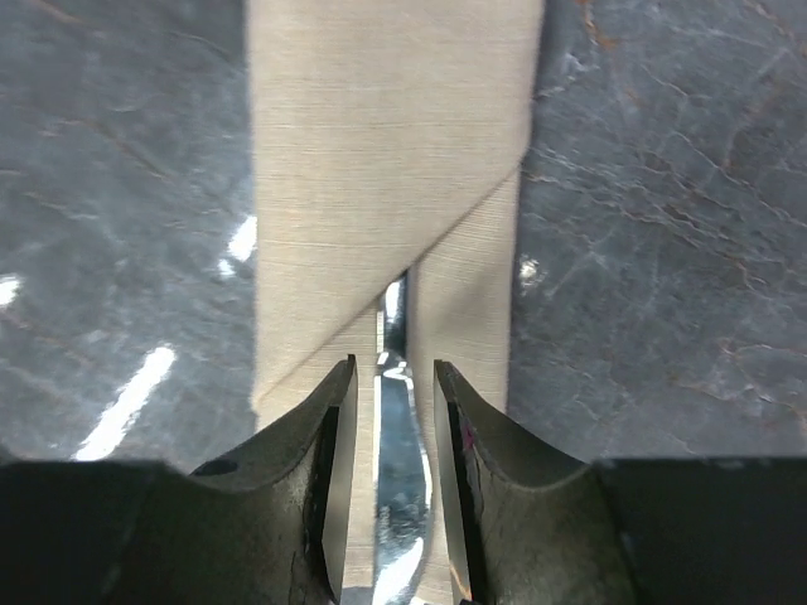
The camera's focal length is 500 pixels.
Query: remaining fingertip advance to the case at pixel (378,151)? Use a full sentence.
Result: Looking down the gripper's axis, the fingertips are behind the case at pixel (378,151) by 4.5 cm.
Query: L/R offset to the shiny blade at pixel (401,504) from the tips? Use a full sentence.
Result: The lateral offset of the shiny blade at pixel (401,504) from the gripper fingertips is 0.2 cm to the right.
